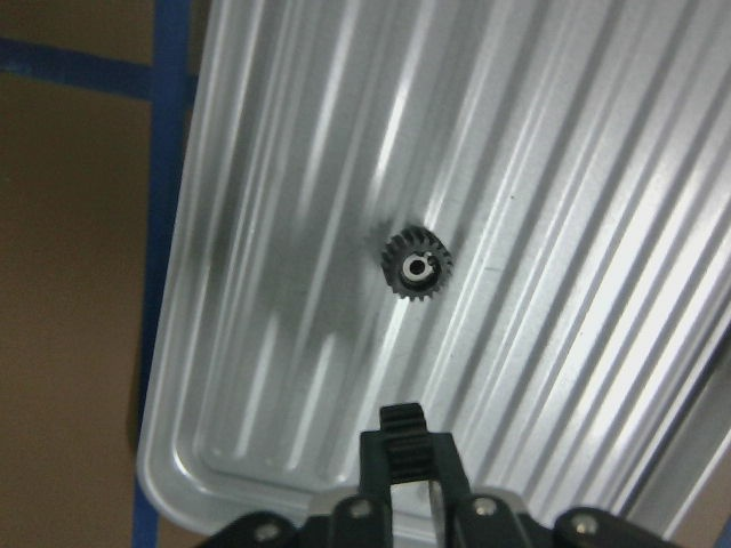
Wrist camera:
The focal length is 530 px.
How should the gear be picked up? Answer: Grip gently across its outer sides
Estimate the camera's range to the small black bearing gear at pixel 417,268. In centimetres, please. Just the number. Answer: 16.7
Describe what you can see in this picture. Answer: A small black toothed gear sits on a silver metal tray with long parallel ridges. The tray rests on a brown surface marked with strips of blue tape. Part of a black gripper comes into view at the bottom.
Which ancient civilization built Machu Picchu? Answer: Machu Picchu was built by the Inca.
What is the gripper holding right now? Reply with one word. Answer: Nothing
